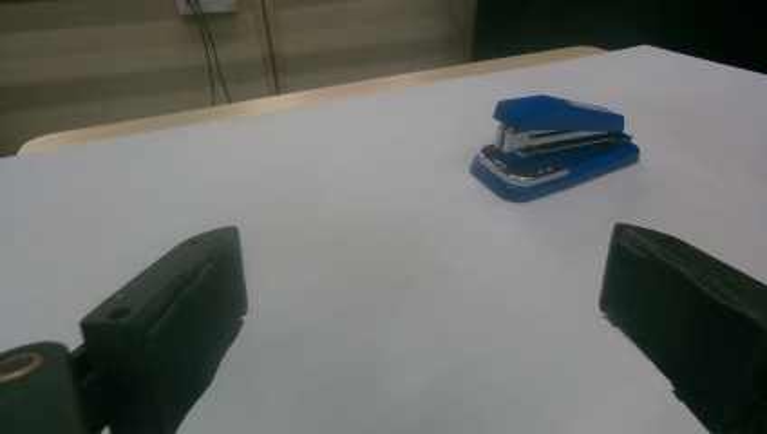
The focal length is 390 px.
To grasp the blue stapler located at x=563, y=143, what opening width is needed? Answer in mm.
approx. 67 millimeters
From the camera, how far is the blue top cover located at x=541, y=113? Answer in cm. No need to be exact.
approx. 25 centimeters
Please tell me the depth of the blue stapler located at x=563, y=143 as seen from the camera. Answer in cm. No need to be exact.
approx. 28 centimeters
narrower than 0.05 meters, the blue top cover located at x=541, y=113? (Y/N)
Y
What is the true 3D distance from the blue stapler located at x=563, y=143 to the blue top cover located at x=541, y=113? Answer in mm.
approx. 41 millimeters
